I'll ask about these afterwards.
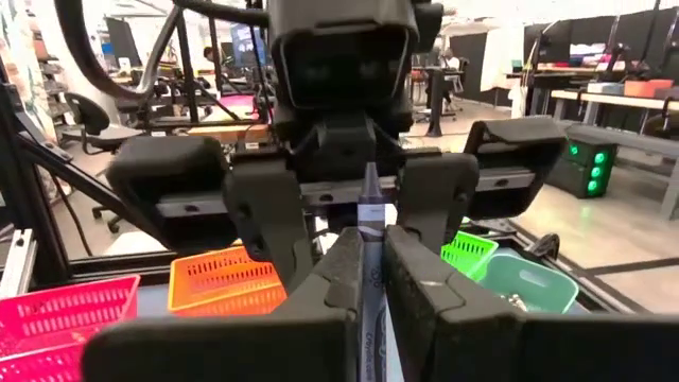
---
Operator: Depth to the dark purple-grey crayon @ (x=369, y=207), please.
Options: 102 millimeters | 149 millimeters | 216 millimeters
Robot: 102 millimeters
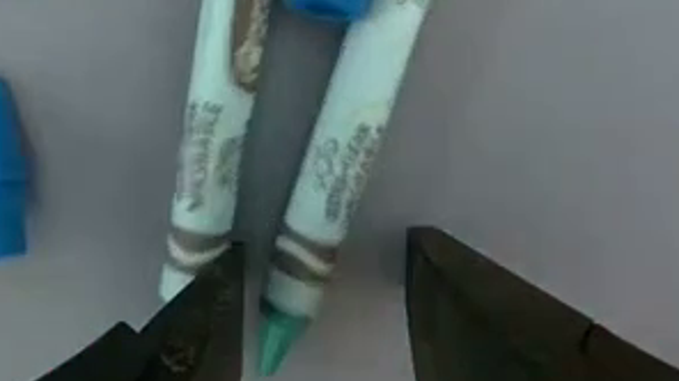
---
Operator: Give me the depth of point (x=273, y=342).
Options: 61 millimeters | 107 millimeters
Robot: 107 millimeters
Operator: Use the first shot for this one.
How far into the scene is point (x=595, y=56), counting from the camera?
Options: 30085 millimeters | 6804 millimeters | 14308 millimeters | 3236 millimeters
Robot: 3236 millimeters
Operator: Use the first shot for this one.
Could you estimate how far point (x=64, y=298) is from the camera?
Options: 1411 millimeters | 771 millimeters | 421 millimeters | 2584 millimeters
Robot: 421 millimeters
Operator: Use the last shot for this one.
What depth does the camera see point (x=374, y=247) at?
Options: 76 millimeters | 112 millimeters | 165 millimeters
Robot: 112 millimeters
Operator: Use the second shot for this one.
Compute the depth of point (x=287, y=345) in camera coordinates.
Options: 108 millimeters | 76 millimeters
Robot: 108 millimeters
